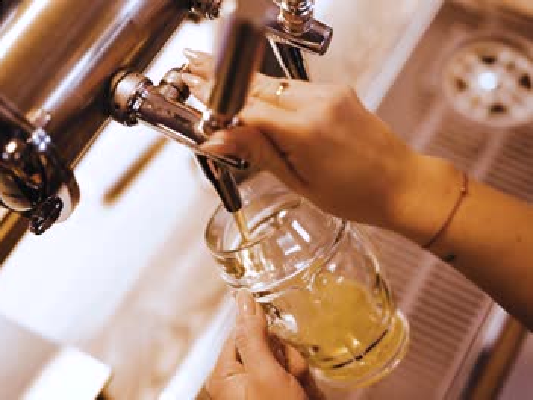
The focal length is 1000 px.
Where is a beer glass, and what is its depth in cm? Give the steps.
Position in the image: (312, 282)
Opposite edges: (241, 185), (391, 370)
Apparent span = sqrt((391 - 241)^2 + (370 - 185)^2) = 238 px
Actual span ≈ 15.7 cm
Distance from the camera = focal length * actual span / apparent span = 1000 * 15.7 / 238 = 66.0 cm
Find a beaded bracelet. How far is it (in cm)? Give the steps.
Position in the image: (451, 212)
Opposite edges: (427, 249), (468, 176)
Apparent span = sqrt((468 - 427)^2 + (249 - 176)^2) = 84 px
Actual span ≈ 4.9 cm
Distance from the camera = focal length * actual span / apparent span = 1000 * 4.9 / 84 = 58.3 cm
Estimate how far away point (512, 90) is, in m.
0.891
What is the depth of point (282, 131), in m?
0.509
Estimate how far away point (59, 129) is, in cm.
50.0
